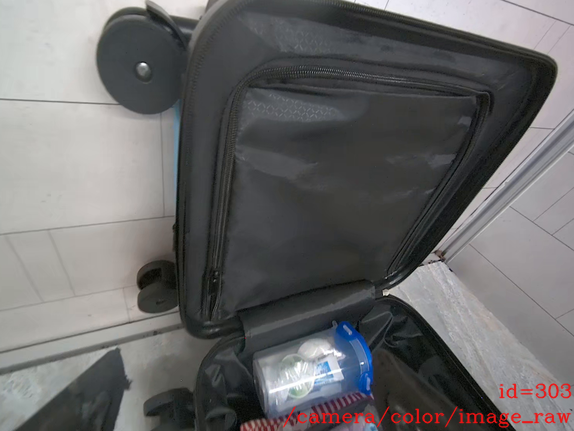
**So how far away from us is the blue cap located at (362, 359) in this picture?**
35.1 centimetres

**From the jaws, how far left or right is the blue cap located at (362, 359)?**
Right by 15.5 centimetres

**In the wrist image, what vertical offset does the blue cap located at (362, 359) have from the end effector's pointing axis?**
Down by 24.0 centimetres

